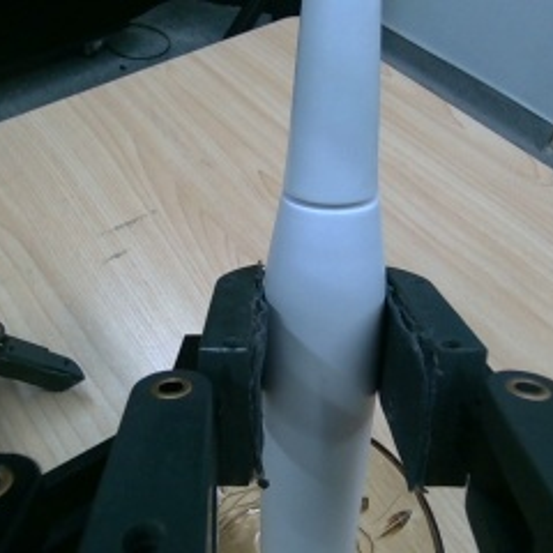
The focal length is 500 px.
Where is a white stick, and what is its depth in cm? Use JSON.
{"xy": [326, 268], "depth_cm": 8.6}
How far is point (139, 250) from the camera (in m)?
0.311
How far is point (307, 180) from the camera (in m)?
0.084
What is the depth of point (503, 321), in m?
0.294
